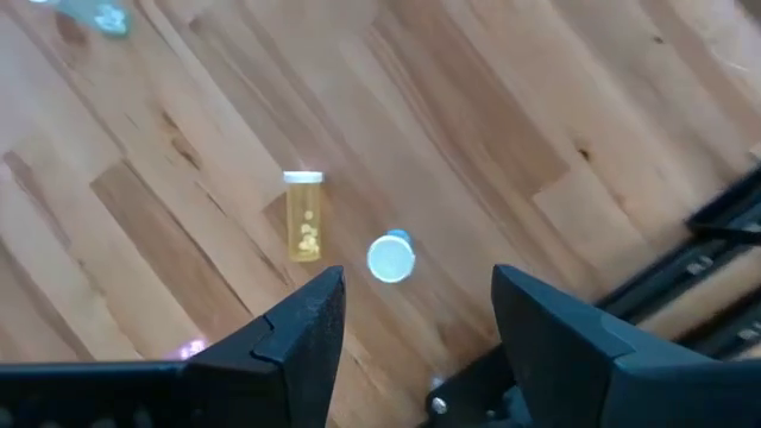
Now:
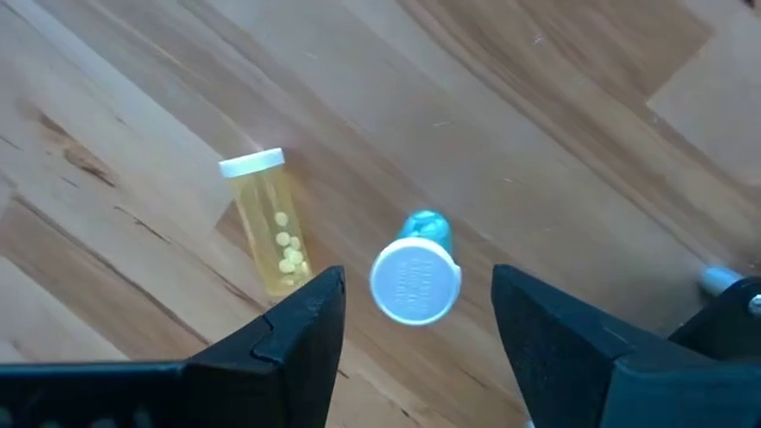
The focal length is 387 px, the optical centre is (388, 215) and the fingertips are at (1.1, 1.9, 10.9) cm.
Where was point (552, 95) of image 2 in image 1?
[483, 180]
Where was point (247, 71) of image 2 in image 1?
[311, 121]
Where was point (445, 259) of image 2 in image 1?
[408, 250]
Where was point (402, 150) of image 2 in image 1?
[393, 190]
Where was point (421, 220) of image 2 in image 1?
[396, 233]
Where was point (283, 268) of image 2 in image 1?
[301, 246]
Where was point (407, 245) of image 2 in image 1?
[389, 239]
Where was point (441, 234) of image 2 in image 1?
[407, 240]
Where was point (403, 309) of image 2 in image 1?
[382, 273]
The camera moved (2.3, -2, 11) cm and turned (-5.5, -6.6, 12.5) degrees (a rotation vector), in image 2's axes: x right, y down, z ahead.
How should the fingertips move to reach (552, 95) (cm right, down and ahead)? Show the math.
In image 1: (483, 180)
Lens distortion: small
Corrected for the turn = (483, 180) rotated by (5.5, 6.6, -12.5) degrees = (519, 115)
Shift in x = 519 - 552 = -33 px
Pixels from centre = 519 - 388 = 131 px
Depth = (focal length * move right - pixels from centre * move ahead) / shift = (387 * 2.3 - 131 * 11) / (-33) = (890.1 - 1441) / (-33) = -550.9 / (-33) = 16.7 cm
Right of the camera = (x - centre x) * depth / focal length = (552 - 388) * 16.7 / 387 = 7.1 cm
Down from the camera = (y - centre y) * depth / focal length = (95 - 215) * 16.7 / 387 = -5.2 cm
Offset = (right, down, depth) - fingertips = (7.1, -5.2, 16.7) - (1.1, 1.9, 10.9) = (6.0, -7.1, 5.8) cm
Between the fingers? no
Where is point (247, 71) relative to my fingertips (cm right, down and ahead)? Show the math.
In image 1: (311, 121)
Lens distortion: small
Corrected for the turn = (311, 121) rotated by (5.5, 6.6, -12.5) degrees = (332, 98)
Shift in x = 332 - 247 = 85 px
Pixels from centre = 332 - 388 = -56 px
Depth = (focal length * move right - pixels from centre * move ahead) / shift = (387 * 2.3 - (-56) * 11) / 85 = (890.1 - (-616)) / 85 = 1506.1 / 85 = 17.7 cm
Right of the camera = (x - centre x) * depth / focal length = (247 - 388) * 17.7 / 387 = -6.4 cm
Down from the camera = (y - centre y) * depth / focal length = (71 - 215) * 17.7 / 387 = -6.6 cm
Offset = (right, down, depth) - fingertips = (-6.4, -6.6, 17.7) - (1.1, 1.9, 10.9) = (-7.5, -8.5, 6.8) cm
Between the fingers? no
